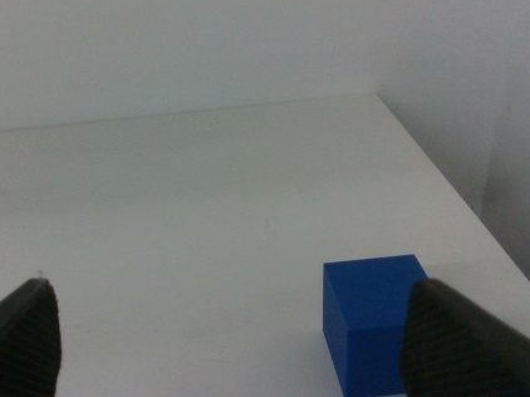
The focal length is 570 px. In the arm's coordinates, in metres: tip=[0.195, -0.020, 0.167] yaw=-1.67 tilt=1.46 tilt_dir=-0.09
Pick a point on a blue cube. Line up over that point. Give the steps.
Blue cube: pixel (376, 320)
Going straight down, the gripper lands: below the image
Error right in the image: about 0.065 m
Error up in the image: about 0.117 m
Image right, in the arm's axes = (cos(yaw), sin(yaw)) = (cos(-1.67), sin(-1.67)) = (-0.099, -0.995)
Image up, in the arm's axes = (-sin(yaw), cos(yaw)) = (0.995, -0.099)
Move = error right * image right + error up * image up = 0.065 * (-0.099, -0.995) + 0.117 * (0.995, -0.099) = (0.110, -0.076) m
Target = tip + move = (0.195, -0.020) + (0.110, -0.076) = (0.305, -0.096) m
Length of the move = sqrt(0.110^2 + (-0.076)^2) = 0.134 m
Lined up before moving (within 0.02 m)? 0.134 >= 0.02, so no
